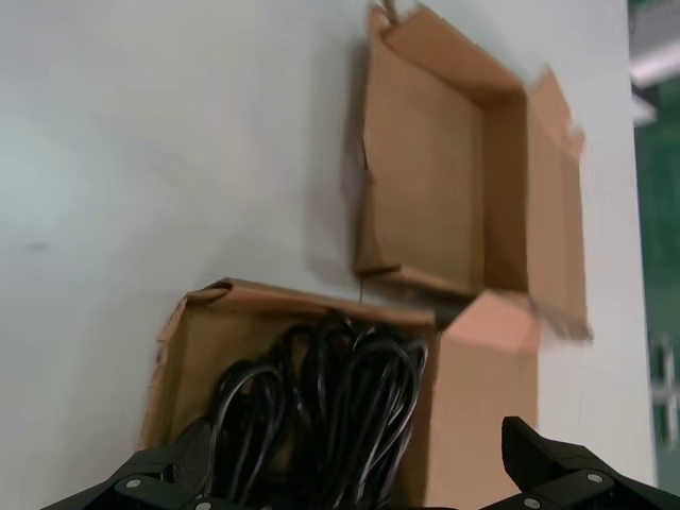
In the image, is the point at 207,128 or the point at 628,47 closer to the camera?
the point at 207,128

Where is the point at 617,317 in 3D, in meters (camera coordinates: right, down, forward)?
(0.414, 0.090, 0.618)

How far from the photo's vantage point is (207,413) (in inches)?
10.80

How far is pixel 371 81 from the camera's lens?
36.2cm

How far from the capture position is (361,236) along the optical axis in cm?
34.8

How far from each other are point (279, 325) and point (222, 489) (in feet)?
0.367

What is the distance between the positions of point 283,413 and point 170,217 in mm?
149

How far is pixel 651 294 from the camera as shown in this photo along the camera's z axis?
2.669 m

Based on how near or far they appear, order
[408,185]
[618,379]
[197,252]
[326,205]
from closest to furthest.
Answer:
[197,252]
[326,205]
[408,185]
[618,379]

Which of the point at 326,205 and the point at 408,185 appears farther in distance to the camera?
the point at 408,185

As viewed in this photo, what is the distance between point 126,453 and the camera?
248 millimetres

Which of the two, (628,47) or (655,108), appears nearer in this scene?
(628,47)

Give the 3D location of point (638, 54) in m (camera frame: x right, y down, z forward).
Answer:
(1.237, -0.845, 1.719)

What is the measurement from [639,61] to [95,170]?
2.153 meters

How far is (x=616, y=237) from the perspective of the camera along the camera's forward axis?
2.147ft

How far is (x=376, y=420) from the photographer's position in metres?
0.260

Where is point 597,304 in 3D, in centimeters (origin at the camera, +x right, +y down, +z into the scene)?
(36.5, 6.8, 59.0)

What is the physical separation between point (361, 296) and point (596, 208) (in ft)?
1.554

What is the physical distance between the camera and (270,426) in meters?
0.243

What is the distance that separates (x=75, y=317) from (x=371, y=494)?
0.718 ft

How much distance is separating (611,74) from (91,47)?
81.5cm

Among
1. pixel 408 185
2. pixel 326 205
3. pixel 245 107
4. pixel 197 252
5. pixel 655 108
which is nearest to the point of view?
pixel 197 252

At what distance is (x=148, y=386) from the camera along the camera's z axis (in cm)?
26.0
